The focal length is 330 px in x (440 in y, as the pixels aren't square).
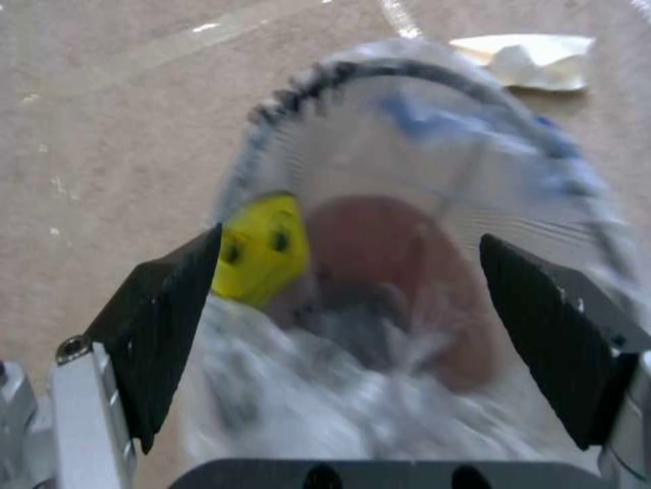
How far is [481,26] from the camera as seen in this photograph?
0.614 m

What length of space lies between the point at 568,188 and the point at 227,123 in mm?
429

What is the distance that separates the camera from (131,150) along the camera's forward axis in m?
0.467

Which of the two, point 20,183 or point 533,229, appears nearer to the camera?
point 533,229

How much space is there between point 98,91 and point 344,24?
40.0cm

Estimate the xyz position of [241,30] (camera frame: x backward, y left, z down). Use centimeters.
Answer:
(-55.5, 14.3, -26.9)

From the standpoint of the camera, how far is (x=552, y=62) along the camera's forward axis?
22.11 inches

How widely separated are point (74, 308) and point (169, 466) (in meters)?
0.183

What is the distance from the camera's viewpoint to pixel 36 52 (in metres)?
0.503

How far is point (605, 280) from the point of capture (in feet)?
0.660

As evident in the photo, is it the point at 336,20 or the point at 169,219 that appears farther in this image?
the point at 336,20

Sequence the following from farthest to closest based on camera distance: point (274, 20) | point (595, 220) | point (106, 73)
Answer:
1. point (274, 20)
2. point (106, 73)
3. point (595, 220)

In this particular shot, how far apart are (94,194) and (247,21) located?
31.8 centimetres

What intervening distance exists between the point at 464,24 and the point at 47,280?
2.348ft

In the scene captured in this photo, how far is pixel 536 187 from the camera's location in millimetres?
212

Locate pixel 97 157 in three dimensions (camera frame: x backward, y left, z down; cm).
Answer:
(-45.9, 31.8, -9.1)

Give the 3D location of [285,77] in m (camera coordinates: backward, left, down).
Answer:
(-0.533, 0.065, -0.201)

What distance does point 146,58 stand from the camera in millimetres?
520

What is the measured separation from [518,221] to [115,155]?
0.494m

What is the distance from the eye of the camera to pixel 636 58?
0.627 m

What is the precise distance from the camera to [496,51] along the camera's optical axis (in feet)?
1.847

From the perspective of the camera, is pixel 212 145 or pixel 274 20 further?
pixel 274 20

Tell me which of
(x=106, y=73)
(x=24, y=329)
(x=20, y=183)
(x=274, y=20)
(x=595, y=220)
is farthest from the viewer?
(x=274, y=20)
